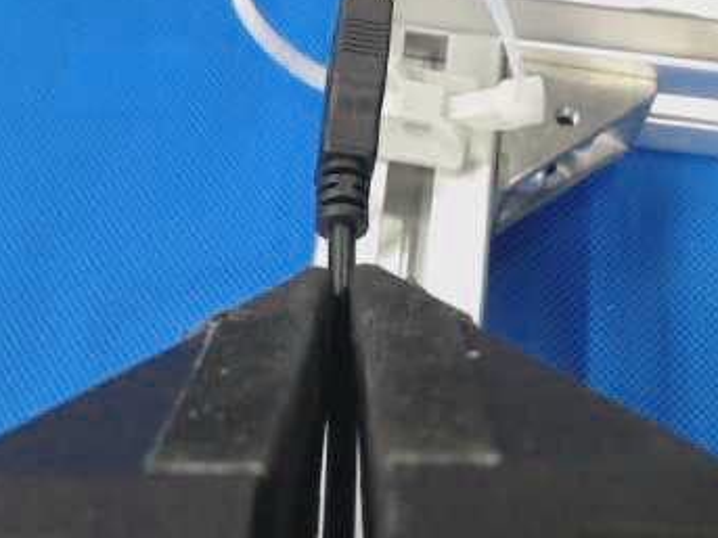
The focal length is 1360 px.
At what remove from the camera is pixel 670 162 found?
270 millimetres

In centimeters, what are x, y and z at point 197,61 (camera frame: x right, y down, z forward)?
(-3.3, -4.2, 27.6)

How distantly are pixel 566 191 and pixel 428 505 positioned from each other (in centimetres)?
18.0

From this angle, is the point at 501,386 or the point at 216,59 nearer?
the point at 501,386

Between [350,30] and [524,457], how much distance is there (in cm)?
7.6

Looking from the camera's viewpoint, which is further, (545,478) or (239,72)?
(239,72)

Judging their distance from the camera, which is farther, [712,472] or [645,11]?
[645,11]

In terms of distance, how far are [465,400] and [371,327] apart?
0.084ft

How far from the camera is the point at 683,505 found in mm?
88

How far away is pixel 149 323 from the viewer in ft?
0.809

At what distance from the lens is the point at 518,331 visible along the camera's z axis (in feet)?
0.820

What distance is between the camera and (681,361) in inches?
9.82

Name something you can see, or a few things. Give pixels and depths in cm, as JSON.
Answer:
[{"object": "black plug", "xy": [356, 103], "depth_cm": 15.5}]

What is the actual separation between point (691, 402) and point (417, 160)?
0.220 feet

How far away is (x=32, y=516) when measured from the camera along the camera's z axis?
0.289ft

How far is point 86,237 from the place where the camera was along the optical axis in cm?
25.5

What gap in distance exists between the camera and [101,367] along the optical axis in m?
0.242

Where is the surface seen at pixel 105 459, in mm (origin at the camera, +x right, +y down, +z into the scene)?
(-18, 14, 97)
